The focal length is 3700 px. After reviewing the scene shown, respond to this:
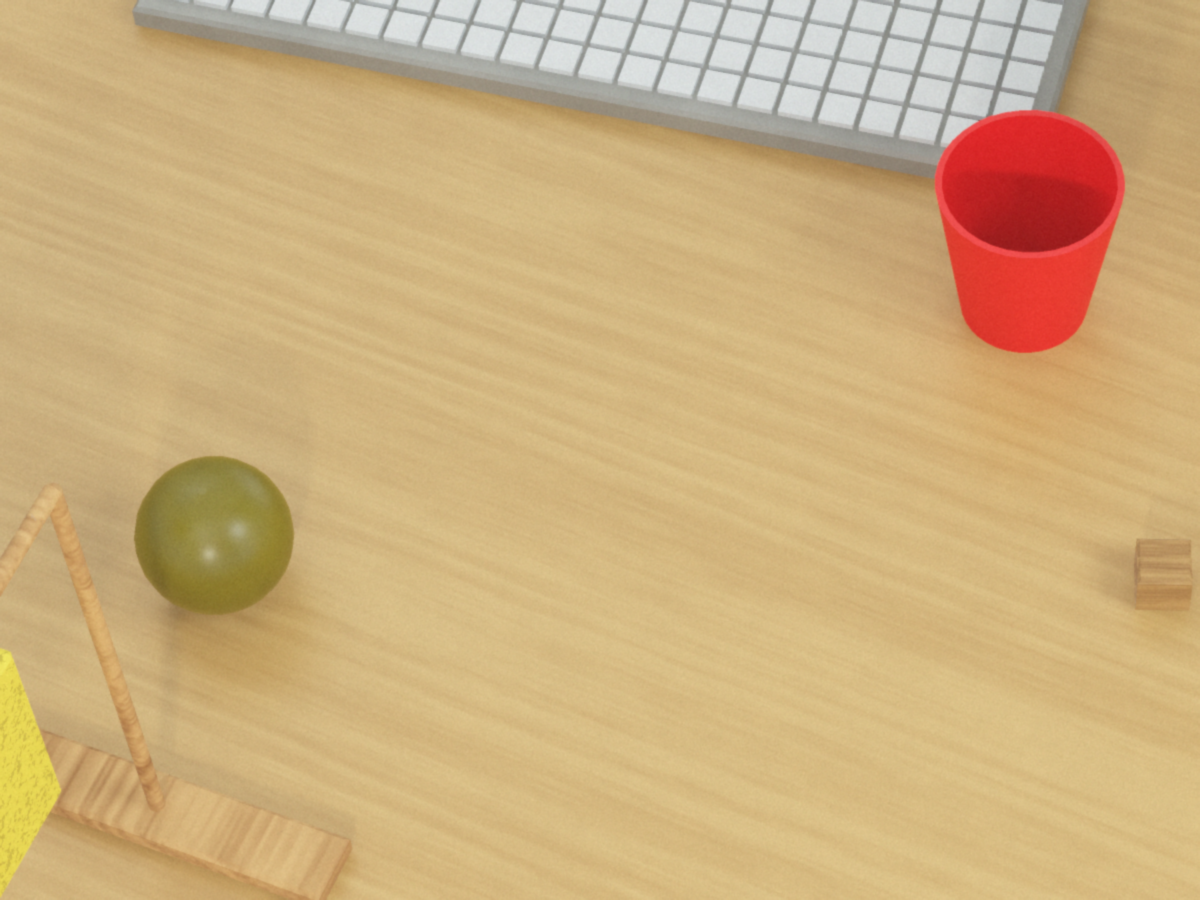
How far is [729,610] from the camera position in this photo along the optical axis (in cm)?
155.3

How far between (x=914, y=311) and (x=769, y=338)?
0.07 meters

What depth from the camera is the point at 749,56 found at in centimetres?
170.6

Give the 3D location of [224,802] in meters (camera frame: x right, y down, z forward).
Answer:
(-0.152, 0.143, 1.503)

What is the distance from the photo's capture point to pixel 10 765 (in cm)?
134.9

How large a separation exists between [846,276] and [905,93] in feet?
0.32

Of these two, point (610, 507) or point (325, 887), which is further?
point (610, 507)

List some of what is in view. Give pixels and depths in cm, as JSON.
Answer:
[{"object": "ball", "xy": [214, 535], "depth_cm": 151.8}, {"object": "cup", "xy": [1027, 208], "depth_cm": 162.5}]

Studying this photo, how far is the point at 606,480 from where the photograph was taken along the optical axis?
1.59 m

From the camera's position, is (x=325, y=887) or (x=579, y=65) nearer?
(x=325, y=887)

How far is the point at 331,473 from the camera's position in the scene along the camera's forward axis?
5.268 ft

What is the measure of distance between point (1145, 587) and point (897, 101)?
11.07 inches

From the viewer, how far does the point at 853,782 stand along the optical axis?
1503mm

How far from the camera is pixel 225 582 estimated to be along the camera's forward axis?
5.001 ft

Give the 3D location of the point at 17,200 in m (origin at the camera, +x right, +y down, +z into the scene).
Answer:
(-0.268, -0.115, 1.703)

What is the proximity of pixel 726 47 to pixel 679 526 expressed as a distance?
0.832 feet

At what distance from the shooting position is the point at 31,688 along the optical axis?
1.55m
